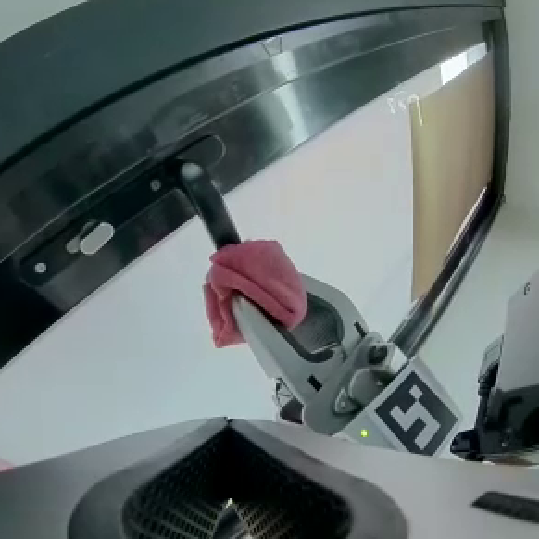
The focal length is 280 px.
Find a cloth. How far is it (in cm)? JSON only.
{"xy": [254, 291], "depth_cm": 20.9}
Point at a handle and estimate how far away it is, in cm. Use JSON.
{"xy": [204, 208], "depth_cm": 20.8}
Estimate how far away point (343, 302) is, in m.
0.234
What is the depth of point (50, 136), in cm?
14.2
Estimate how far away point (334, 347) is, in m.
0.214
